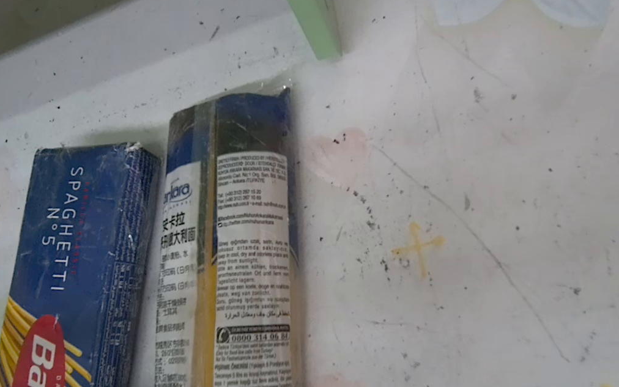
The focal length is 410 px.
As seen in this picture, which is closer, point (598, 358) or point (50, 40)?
point (598, 358)

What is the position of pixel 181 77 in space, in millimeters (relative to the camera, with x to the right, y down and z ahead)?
(-85, -71, 279)

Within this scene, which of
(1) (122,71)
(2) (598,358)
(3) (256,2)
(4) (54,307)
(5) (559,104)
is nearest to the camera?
(2) (598,358)

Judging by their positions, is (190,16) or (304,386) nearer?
(304,386)

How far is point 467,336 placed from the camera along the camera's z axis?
187mm

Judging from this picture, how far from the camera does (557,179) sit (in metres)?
0.192

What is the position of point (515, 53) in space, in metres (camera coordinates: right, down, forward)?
(0.106, -0.066, 0.213)

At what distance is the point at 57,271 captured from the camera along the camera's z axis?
0.229m

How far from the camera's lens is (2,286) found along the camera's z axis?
28.3cm

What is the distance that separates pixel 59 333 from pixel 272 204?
0.134m

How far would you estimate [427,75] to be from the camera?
225mm

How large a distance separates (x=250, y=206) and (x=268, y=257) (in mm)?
26

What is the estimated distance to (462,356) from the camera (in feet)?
0.608

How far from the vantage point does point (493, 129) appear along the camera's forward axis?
207mm

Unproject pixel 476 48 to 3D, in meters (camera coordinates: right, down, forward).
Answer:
(0.089, -0.071, 0.220)

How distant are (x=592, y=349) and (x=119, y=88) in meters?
0.311

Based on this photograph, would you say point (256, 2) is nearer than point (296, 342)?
No

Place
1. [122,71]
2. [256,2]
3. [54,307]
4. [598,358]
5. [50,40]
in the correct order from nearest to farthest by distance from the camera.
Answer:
1. [598,358]
2. [54,307]
3. [256,2]
4. [122,71]
5. [50,40]

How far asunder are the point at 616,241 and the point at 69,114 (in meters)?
0.341

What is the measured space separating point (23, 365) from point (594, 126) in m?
0.317

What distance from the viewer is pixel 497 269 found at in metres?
0.190

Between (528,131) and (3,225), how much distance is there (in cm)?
34.3

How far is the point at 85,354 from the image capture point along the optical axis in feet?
0.701
